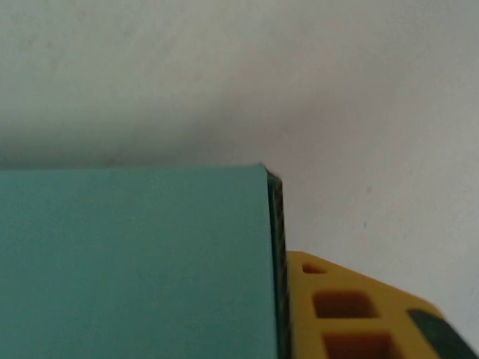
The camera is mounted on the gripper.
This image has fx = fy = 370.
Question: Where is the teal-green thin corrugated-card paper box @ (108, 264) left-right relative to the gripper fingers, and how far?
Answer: 2.8cm to the left

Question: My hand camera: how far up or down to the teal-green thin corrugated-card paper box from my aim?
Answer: 2.6cm up

